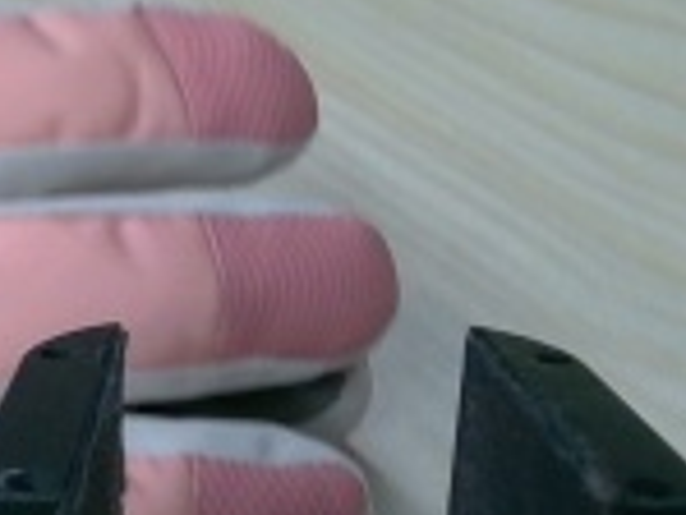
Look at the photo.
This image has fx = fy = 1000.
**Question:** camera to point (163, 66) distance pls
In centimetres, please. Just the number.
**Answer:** 14.2

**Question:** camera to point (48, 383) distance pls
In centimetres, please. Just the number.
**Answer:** 8.5

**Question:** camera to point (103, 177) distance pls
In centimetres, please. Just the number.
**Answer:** 13.9

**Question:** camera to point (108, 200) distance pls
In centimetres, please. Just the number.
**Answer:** 14.0

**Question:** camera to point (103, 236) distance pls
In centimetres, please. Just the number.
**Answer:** 13.4

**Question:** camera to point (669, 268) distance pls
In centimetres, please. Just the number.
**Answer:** 20.9

